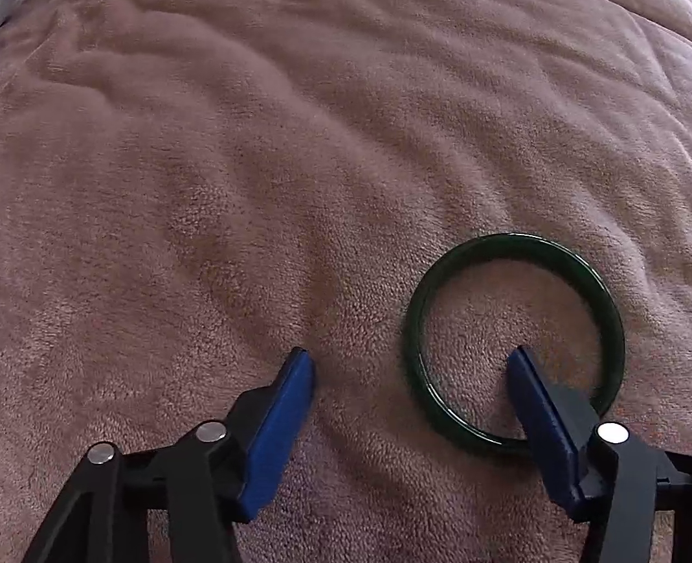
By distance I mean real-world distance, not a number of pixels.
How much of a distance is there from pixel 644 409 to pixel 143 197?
0.19m

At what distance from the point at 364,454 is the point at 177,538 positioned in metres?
0.06

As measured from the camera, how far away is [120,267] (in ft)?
0.40

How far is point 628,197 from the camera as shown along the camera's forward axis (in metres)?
0.14

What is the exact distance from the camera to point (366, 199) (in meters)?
0.14

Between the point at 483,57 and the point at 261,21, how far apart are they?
0.15 metres

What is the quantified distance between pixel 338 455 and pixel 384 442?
12mm

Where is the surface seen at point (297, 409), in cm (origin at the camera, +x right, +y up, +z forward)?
(-1.3, -3.2, 9.6)

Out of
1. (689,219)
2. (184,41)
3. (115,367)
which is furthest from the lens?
(184,41)

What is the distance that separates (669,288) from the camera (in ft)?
0.38

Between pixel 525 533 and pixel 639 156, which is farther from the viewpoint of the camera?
pixel 639 156

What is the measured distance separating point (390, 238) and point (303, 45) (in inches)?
5.78

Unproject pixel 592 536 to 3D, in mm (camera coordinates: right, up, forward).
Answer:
(40, -46, 49)

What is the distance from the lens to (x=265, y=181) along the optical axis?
5.51 inches

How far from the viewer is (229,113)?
0.17 meters

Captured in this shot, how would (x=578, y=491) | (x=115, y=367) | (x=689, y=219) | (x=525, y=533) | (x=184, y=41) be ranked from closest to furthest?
(x=578, y=491) < (x=525, y=533) < (x=115, y=367) < (x=689, y=219) < (x=184, y=41)

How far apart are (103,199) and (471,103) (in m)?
0.17

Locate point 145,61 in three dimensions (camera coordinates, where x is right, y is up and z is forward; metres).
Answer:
(-0.135, 0.136, 0.204)

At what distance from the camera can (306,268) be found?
4.80 inches

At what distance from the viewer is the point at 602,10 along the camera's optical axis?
238 millimetres

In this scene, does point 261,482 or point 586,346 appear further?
point 586,346

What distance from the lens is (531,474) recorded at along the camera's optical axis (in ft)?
0.30
